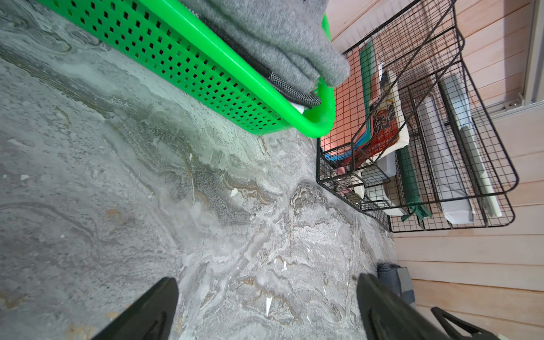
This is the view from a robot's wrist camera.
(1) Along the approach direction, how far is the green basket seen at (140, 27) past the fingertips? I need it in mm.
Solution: 102
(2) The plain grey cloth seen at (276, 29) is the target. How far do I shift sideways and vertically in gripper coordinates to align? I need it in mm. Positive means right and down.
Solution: [7, -115]
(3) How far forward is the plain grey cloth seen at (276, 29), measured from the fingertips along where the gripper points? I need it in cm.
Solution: 12.1
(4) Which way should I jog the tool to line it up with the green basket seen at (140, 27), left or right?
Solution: left
